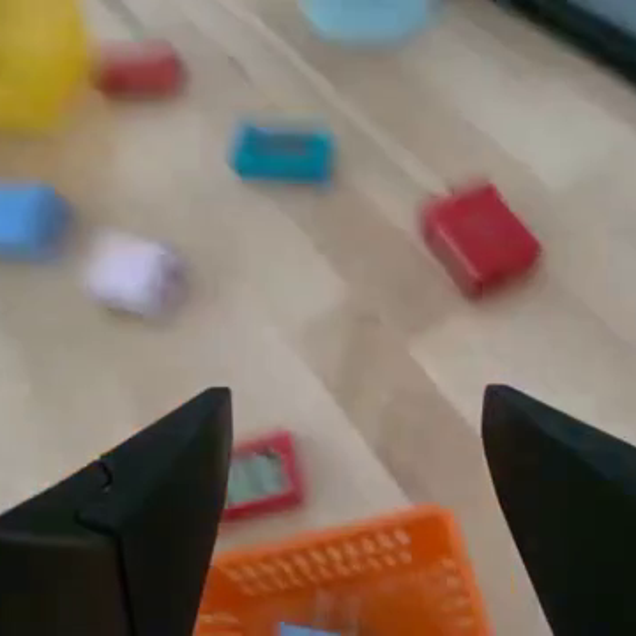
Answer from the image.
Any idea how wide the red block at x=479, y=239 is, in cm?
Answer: 4.7
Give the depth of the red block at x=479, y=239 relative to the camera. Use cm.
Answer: 31.6
